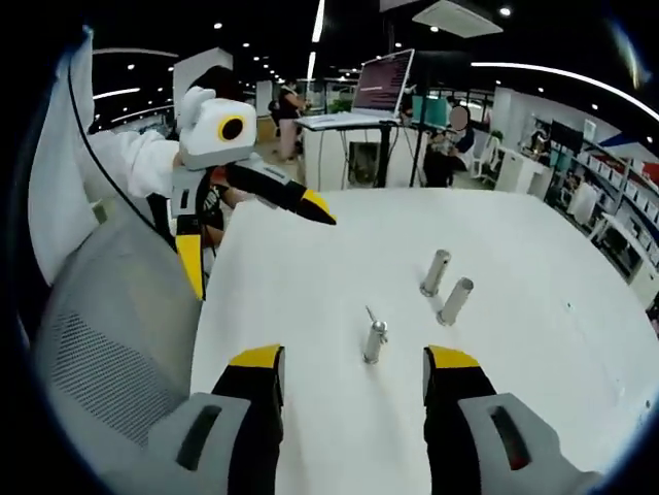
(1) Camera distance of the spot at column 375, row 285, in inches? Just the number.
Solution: 11.4
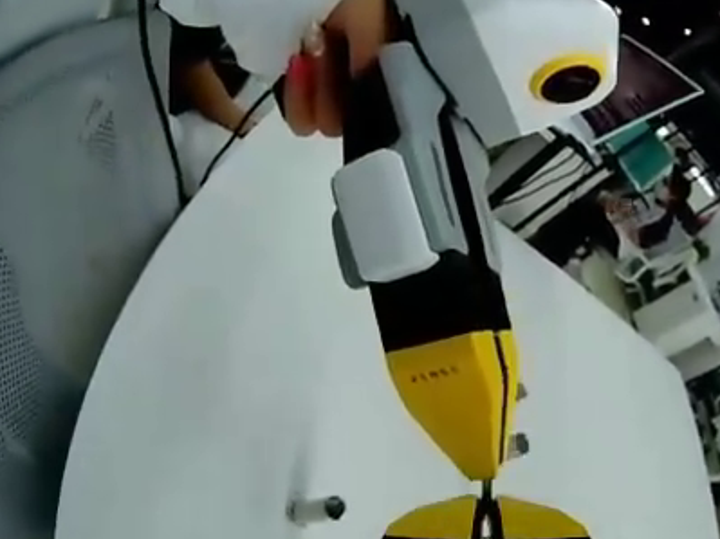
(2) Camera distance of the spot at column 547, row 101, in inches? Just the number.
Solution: 4.6
